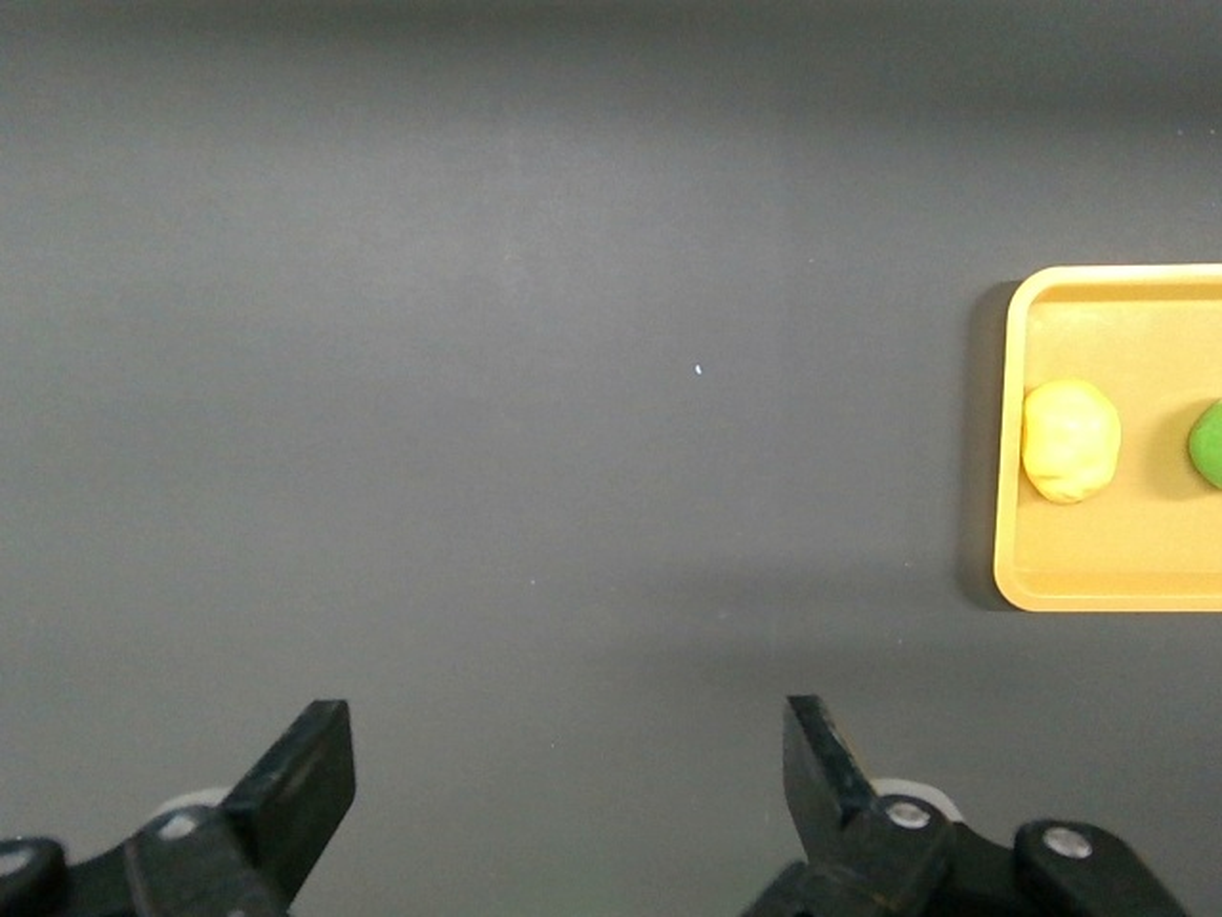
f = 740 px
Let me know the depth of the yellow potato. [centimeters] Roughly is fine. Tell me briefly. Approximately 53 cm.
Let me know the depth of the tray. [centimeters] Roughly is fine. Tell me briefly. Approximately 57 cm.
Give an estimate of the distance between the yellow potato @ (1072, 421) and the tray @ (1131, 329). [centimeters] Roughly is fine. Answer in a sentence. It comes to 11 cm.
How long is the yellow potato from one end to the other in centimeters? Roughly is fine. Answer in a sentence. It measures roughly 9 cm.
